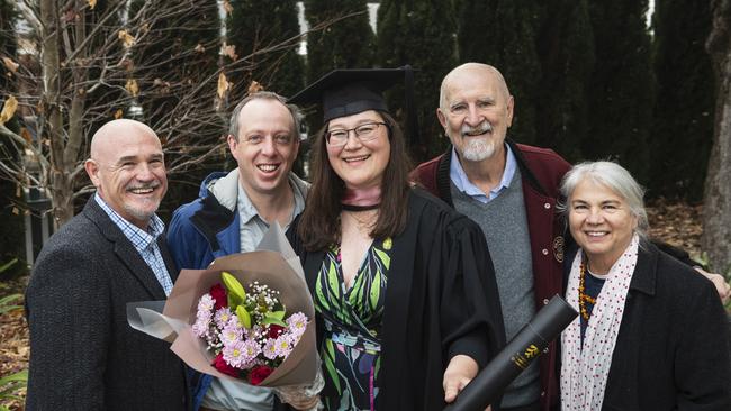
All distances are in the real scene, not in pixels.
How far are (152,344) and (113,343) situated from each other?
0.14 m

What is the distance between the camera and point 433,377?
2.49 metres

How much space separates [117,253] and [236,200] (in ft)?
2.26

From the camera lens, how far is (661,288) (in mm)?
2570

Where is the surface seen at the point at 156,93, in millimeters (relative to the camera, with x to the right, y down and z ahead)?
(-1628, -873, 5609)

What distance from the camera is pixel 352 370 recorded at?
2.56 meters

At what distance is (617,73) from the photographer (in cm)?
1004

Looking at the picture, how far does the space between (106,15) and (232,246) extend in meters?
3.61

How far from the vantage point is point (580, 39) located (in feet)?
30.8

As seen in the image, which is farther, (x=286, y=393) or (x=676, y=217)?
(x=676, y=217)

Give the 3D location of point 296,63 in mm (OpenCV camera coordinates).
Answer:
(-816, -1677, 8477)

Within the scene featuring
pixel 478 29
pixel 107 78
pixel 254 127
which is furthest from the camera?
pixel 478 29

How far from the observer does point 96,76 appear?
22.9ft

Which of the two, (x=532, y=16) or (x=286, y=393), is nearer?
(x=286, y=393)

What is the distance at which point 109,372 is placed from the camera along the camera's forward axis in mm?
2299

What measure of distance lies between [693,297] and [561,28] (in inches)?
299

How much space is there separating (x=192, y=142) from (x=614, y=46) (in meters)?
6.33

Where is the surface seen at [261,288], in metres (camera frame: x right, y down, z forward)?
(-0.33, 0.26, 2.27)

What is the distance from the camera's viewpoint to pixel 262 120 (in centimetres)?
292

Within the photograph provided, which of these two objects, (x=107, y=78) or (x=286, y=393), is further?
(x=107, y=78)

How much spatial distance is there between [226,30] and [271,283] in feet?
20.0

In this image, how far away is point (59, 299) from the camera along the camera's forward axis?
216cm

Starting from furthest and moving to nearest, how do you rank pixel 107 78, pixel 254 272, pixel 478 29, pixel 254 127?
pixel 478 29, pixel 107 78, pixel 254 127, pixel 254 272
